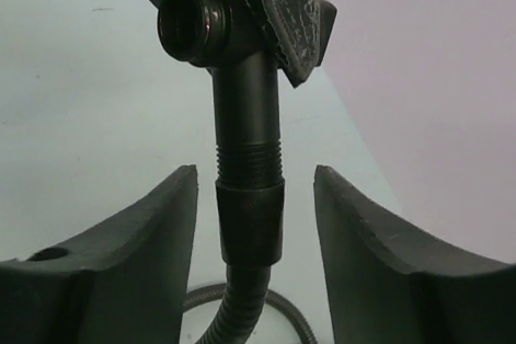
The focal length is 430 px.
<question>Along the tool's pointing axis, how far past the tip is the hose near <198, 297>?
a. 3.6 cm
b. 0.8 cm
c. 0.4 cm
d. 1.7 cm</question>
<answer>a</answer>
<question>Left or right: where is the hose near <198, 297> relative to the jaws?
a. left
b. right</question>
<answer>a</answer>
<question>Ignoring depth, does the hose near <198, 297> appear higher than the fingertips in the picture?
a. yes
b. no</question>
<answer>b</answer>
